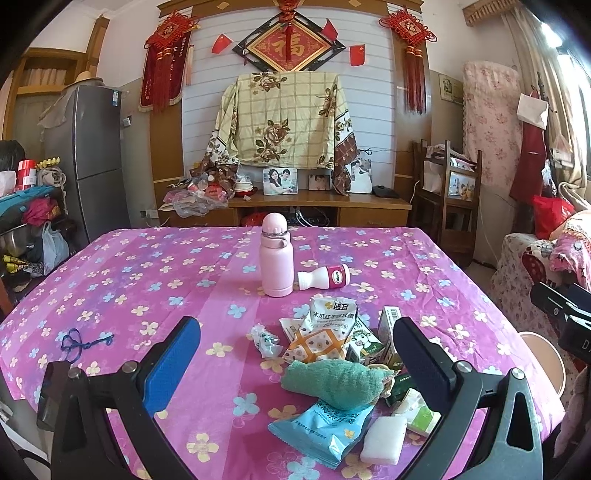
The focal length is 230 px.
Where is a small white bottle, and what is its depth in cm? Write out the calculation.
Location: (325, 277)
Edges: (298, 281), (350, 274)
Apparent size = √((350 - 298)² + (281 - 274)²) = 52 px
Real size ≈ 10.9 cm
Distance from the camera = focal length × real size / apparent size = 230 × 10.9 / 52 = 48.2 cm
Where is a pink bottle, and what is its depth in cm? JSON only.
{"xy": [276, 254], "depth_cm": 41.7}
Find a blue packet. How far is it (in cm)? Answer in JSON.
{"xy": [325, 432], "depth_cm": 15.9}
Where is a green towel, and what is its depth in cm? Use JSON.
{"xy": [347, 385], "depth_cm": 20.2}
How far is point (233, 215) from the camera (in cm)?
144.9
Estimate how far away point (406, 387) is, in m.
0.239
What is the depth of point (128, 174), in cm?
160.9
